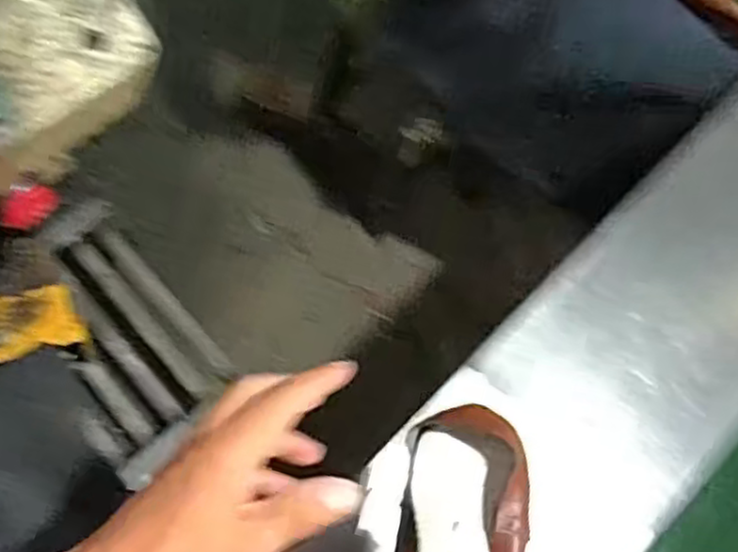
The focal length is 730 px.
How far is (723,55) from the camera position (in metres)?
1.11

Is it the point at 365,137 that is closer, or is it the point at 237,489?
the point at 237,489

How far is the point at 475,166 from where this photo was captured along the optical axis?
138.5 cm

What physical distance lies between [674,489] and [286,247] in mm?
1045

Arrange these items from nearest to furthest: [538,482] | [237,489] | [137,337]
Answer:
1. [237,489]
2. [538,482]
3. [137,337]

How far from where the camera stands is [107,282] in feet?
3.88

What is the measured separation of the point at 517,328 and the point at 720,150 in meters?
0.33

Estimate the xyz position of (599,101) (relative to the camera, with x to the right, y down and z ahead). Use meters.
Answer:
(0.335, -0.256, 1.239)

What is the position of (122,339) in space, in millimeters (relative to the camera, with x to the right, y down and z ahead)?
(-401, 103, 1134)

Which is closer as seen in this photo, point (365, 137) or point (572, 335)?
point (572, 335)

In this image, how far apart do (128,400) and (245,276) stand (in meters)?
0.58

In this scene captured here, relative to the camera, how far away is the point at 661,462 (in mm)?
744

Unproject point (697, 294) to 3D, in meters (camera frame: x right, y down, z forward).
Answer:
(0.331, 0.027, 0.836)

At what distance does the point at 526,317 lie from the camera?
774 millimetres

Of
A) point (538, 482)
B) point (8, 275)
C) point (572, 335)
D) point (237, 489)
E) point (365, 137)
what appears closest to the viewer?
point (237, 489)

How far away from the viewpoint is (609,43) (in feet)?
3.92

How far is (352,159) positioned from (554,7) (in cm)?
45.4

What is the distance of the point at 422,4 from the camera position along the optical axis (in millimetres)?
1262

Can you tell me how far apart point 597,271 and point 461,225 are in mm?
648

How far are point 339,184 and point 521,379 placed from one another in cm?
90.9

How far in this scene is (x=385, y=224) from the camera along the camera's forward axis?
154.9cm

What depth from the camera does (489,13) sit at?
4.114 ft

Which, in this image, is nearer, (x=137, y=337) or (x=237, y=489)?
(x=237, y=489)
